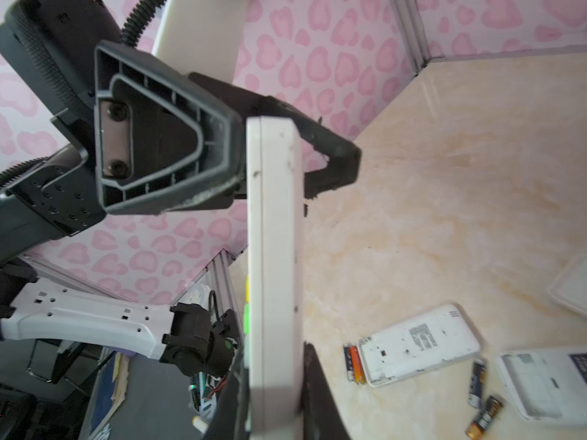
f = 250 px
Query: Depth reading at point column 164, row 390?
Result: around 528 mm
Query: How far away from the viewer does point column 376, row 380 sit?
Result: around 310 mm
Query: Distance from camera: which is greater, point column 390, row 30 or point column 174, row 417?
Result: point column 390, row 30
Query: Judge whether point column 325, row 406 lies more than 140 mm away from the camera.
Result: no
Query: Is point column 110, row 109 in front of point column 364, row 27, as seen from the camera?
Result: yes
